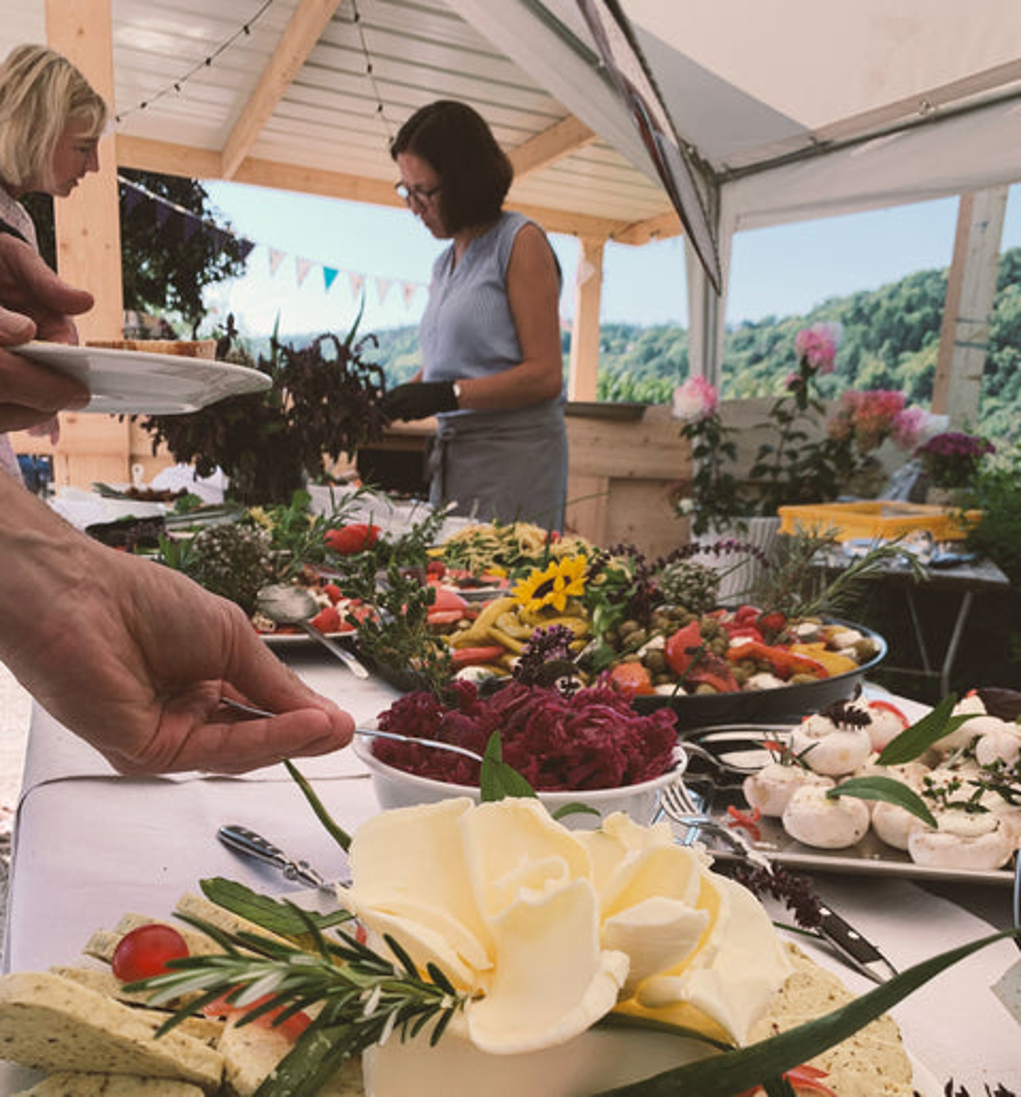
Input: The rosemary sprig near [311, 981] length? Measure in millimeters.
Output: 127 millimetres
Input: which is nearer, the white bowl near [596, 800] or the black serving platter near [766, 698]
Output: the white bowl
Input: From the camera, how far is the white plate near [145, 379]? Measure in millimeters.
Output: 967 millimetres
